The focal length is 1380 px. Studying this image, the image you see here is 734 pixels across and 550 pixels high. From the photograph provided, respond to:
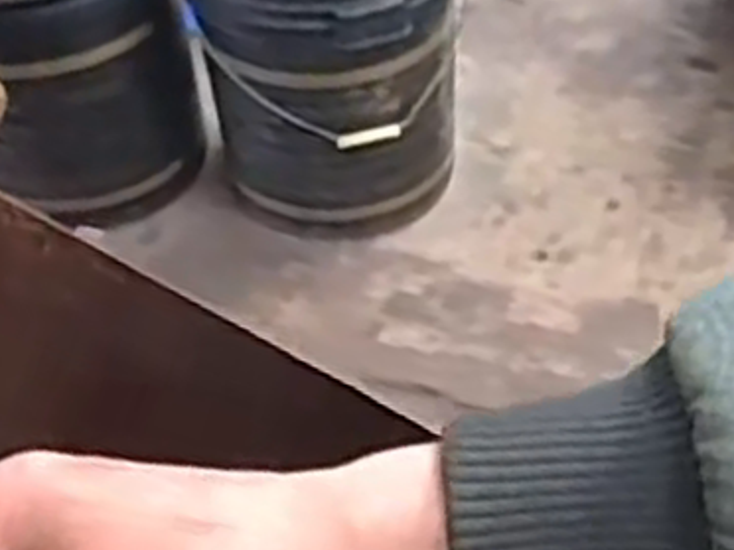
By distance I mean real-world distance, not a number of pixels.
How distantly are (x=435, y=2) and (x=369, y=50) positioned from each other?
0.099 metres

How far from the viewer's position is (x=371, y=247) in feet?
6.181

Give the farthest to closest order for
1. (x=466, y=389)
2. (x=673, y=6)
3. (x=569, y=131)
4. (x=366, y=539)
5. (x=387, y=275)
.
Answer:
(x=673, y=6), (x=569, y=131), (x=387, y=275), (x=466, y=389), (x=366, y=539)

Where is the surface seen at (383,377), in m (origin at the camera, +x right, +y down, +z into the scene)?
(0.021, 0.124, 1.673)

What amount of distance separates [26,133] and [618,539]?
5.182ft

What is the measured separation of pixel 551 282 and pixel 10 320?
1.341m

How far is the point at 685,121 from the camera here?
199.7 cm

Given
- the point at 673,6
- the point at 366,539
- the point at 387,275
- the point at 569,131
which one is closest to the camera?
the point at 366,539

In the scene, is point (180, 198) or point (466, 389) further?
point (180, 198)

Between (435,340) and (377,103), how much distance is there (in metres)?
0.308

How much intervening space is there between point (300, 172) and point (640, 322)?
0.482 metres

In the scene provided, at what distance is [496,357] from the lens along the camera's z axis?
5.585 ft

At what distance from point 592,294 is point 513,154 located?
32.7 centimetres

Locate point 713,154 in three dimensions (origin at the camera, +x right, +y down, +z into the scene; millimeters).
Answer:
(495, -172, 1938)

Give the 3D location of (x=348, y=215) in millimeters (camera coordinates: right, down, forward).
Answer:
(-25, -80, 1858)

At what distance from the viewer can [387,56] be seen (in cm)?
168.3

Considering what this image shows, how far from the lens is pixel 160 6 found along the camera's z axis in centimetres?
179.9

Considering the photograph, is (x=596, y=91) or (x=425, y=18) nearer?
(x=425, y=18)

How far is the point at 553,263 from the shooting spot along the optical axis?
1847 mm

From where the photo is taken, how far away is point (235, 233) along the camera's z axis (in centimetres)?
189.9

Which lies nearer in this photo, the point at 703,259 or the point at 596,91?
the point at 703,259

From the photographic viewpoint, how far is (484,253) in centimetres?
187.5

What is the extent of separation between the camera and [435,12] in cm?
169.0
